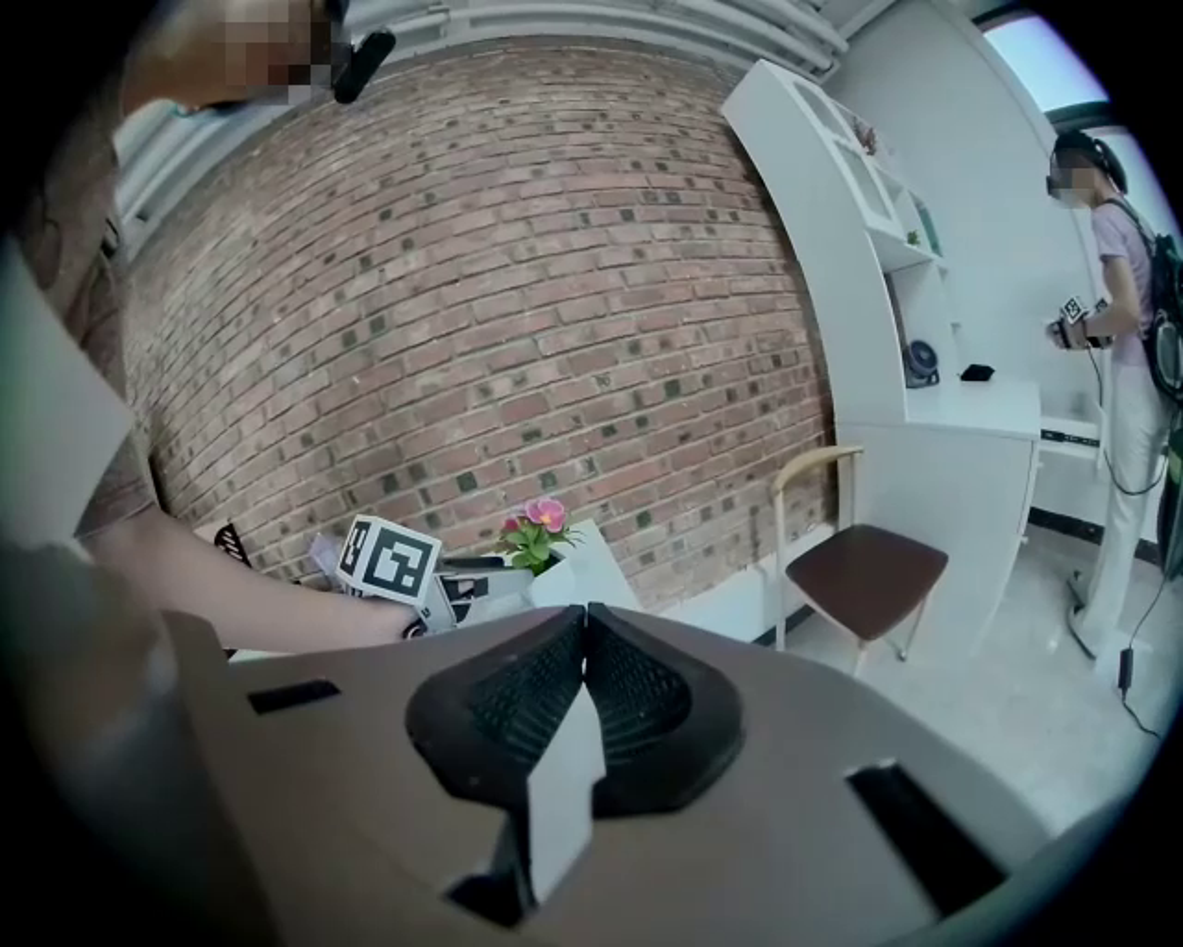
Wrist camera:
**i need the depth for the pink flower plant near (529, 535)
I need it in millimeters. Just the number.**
331

